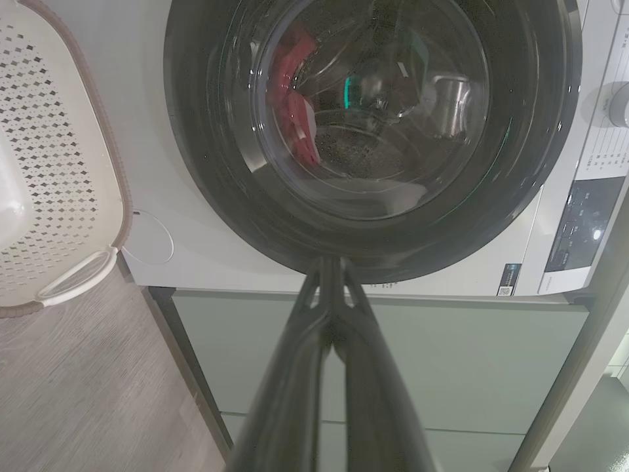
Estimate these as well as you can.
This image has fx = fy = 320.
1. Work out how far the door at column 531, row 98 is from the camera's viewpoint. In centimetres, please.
37.1 cm.
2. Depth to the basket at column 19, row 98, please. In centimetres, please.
It's roughly 44.0 cm from the lens.
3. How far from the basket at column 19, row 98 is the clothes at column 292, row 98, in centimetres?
That's roughly 36.9 cm.
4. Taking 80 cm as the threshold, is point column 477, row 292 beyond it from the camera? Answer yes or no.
no
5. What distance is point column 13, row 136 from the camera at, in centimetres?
It's 46.0 cm away.
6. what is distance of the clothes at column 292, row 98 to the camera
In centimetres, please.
It's 54.4 cm away.
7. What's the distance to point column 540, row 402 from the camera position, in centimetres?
Roughly 65.7 cm.
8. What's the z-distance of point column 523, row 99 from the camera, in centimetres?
Maybe 37.7 cm.
